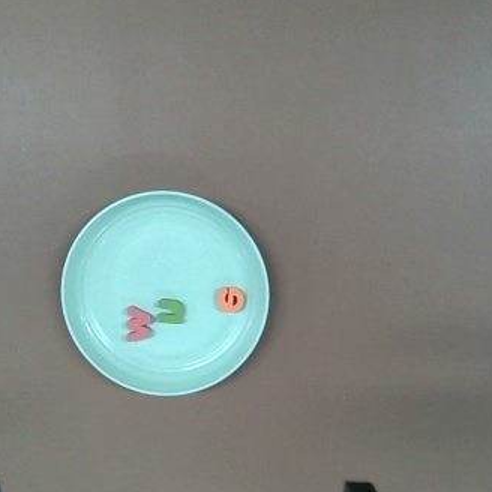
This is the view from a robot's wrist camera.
<question>In this image, is the blue plate near [156, 246] narrower than 300 mm? (yes/no)</question>
<answer>Yes</answer>
<question>camera to the blue plate near [156, 246] distance pls</question>
<answer>The depth is 565 mm.</answer>
